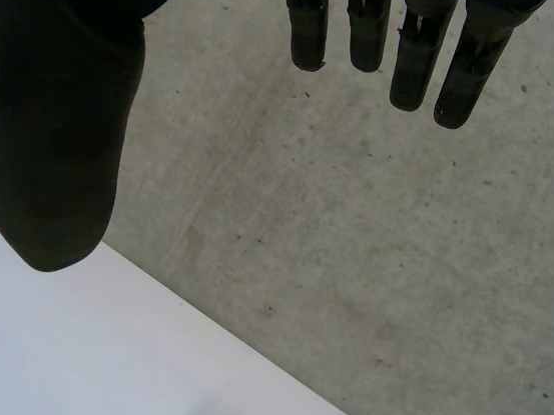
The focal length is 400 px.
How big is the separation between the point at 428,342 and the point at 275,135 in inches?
16.62

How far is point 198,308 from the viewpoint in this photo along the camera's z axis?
0.714m

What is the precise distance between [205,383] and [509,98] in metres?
0.607

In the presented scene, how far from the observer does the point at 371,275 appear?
64.3cm

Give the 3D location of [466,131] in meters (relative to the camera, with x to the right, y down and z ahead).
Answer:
(0.295, -0.119, 0.603)

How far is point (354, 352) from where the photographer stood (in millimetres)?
652

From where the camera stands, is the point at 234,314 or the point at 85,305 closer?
the point at 85,305

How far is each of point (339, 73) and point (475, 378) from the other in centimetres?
53.6

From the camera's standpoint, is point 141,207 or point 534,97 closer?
point 534,97

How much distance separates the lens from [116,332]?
0.530 m

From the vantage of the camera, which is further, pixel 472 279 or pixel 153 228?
pixel 153 228

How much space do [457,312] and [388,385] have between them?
0.166m

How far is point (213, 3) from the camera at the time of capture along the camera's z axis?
0.694 m

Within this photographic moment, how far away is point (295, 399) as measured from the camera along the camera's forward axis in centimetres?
61.0

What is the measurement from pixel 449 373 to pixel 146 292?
0.511 m

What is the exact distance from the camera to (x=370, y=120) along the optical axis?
25.08 inches

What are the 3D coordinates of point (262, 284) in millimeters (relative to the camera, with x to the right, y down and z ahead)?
(-24, 134, 687)

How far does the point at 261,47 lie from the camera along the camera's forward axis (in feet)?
2.219

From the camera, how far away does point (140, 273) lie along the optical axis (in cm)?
71.8

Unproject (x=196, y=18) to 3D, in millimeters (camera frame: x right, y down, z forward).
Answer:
(-142, -337, 703)

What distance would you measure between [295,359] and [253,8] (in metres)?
0.608
